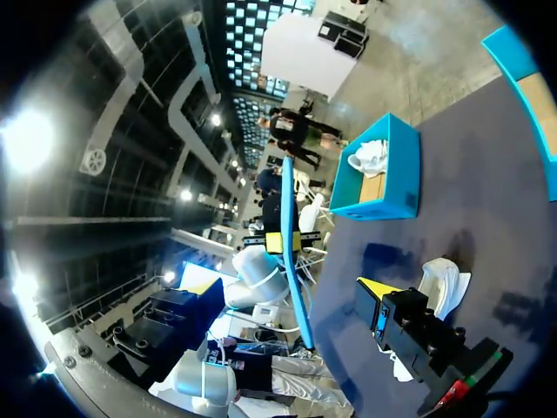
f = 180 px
How far back from the lens is point (200, 247)? (in m) Use a full sentence. Point (200, 247) is at a depth of 5.68 m.
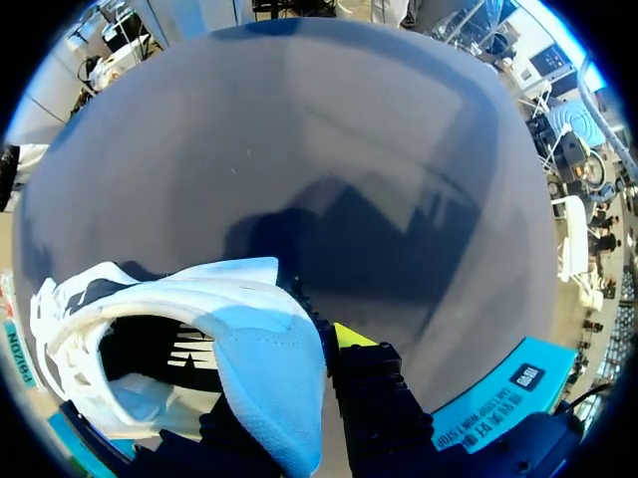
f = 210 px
How far back from the lens is point (255, 99)? (in m) Use a full sentence. Point (255, 99) is at a depth of 0.18 m.
